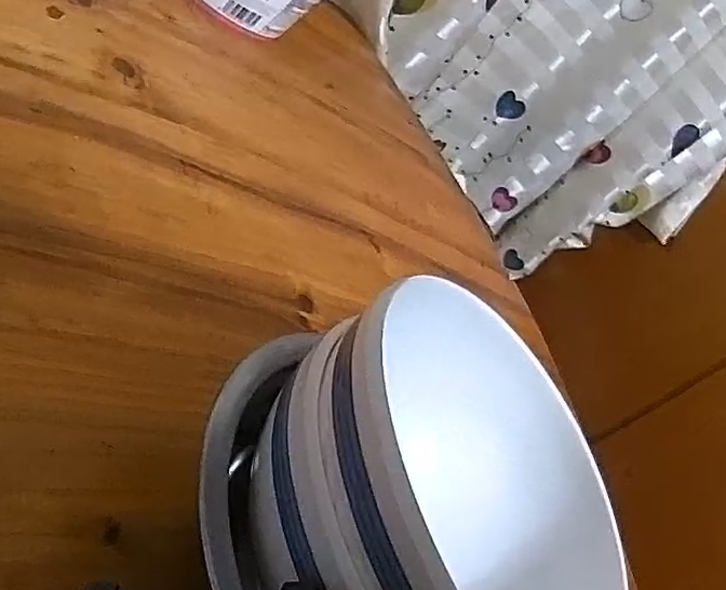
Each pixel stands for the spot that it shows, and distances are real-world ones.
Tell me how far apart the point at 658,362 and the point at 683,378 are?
0.166 feet

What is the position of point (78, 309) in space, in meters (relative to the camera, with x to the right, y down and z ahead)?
(-0.082, 0.003, 0.181)

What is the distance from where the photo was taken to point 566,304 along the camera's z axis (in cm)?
111.6

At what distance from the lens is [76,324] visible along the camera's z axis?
17.7 centimetres

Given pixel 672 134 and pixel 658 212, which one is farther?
pixel 658 212

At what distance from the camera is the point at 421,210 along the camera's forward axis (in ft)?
1.458

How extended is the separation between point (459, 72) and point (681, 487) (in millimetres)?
687

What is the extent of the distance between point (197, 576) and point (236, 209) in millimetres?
162

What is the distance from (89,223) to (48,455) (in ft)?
0.293

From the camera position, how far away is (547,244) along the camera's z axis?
106.9 centimetres

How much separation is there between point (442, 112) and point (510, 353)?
84.3 centimetres

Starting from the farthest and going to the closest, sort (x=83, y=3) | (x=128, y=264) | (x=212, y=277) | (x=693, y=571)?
1. (x=693, y=571)
2. (x=83, y=3)
3. (x=212, y=277)
4. (x=128, y=264)

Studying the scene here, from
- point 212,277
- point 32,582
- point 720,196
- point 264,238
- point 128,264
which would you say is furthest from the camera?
point 720,196

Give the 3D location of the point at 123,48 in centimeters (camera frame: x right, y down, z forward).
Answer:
(-10.9, -12.6, 29.8)

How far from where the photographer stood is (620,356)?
104.2 cm

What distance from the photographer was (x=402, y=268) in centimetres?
36.3

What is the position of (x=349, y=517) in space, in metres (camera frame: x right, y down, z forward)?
(-0.002, 0.038, 0.111)

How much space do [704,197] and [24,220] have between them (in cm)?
106.8

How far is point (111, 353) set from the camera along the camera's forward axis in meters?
0.180

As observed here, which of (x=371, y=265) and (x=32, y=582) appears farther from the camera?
(x=371, y=265)

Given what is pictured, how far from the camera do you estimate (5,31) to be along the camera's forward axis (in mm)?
241

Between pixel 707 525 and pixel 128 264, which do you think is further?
pixel 707 525

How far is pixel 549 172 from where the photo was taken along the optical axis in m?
1.025
